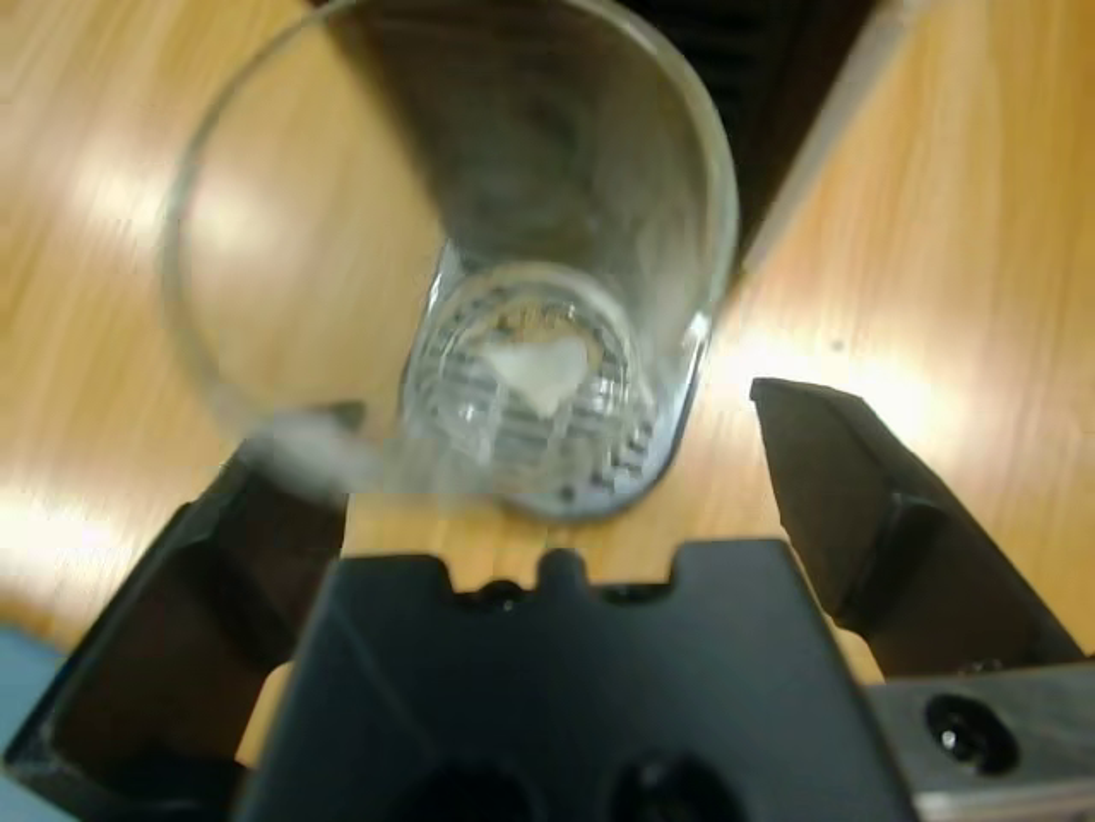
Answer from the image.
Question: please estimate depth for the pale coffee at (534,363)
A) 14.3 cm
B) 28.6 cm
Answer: A

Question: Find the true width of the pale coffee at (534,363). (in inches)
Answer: 0.9 in

